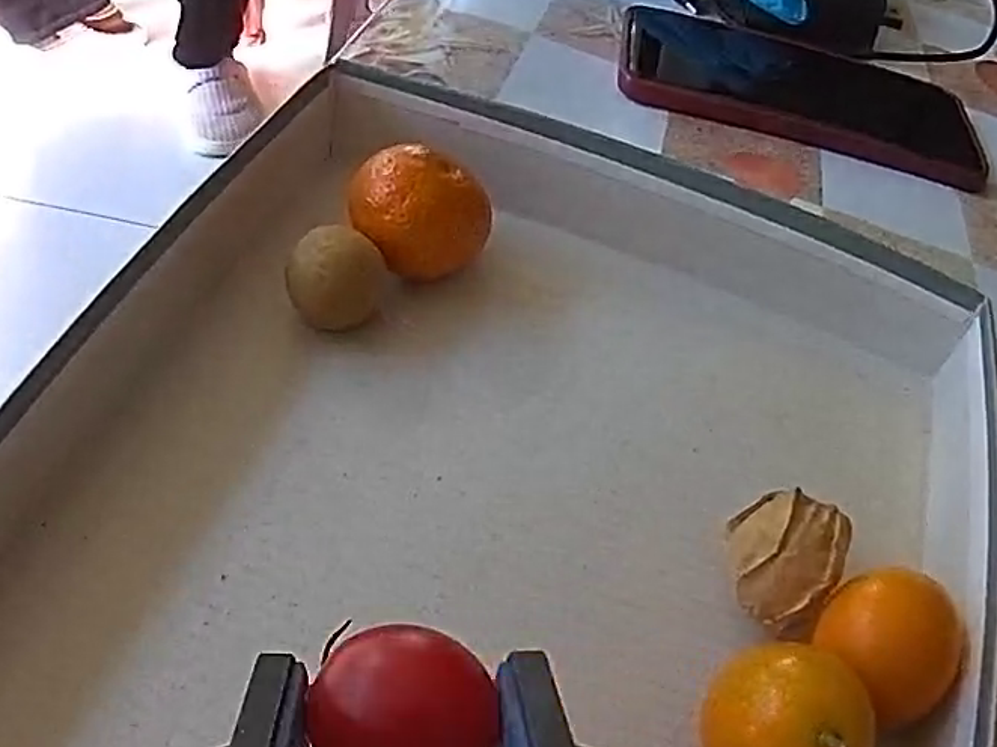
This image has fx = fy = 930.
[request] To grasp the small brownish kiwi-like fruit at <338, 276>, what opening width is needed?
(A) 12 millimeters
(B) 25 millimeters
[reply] B
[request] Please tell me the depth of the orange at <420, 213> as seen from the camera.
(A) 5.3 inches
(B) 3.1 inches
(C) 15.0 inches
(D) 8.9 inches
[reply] D
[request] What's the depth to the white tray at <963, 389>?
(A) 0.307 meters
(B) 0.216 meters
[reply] B
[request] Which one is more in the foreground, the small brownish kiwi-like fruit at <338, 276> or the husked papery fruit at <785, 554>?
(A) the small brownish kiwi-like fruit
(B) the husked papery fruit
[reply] B
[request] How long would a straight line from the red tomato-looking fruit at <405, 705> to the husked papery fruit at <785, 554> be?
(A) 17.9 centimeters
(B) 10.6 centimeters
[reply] B
